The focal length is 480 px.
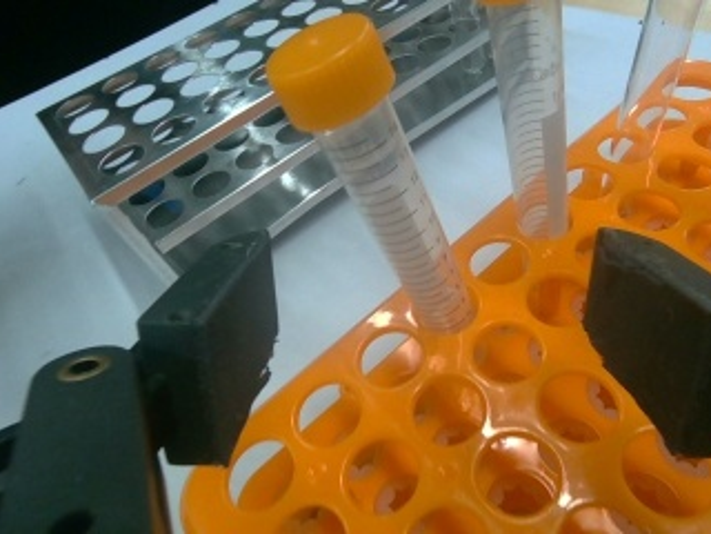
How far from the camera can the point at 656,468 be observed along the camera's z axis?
0.331 feet

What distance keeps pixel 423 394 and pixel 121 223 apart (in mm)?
138

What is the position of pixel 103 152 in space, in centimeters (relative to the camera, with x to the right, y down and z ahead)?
(-10.1, -4.6, 20.2)

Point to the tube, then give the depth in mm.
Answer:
[394, 190], 100 mm

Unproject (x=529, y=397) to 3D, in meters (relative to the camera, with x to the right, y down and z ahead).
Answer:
(0.043, 0.032, 0.116)

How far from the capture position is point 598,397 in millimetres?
114

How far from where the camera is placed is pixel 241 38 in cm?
24.3

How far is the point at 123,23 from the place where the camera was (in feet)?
1.843

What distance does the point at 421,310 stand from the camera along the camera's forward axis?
0.131 meters

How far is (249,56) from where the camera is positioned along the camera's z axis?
227 mm

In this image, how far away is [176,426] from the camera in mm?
74

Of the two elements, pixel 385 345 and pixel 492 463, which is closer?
pixel 492 463

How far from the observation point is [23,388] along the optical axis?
0.233 metres

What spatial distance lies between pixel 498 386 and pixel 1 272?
0.300 m

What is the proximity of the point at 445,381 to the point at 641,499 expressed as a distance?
51mm

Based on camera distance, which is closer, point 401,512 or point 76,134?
point 401,512

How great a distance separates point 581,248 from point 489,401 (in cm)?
6.0

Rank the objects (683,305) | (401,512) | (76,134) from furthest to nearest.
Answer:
(76,134), (401,512), (683,305)
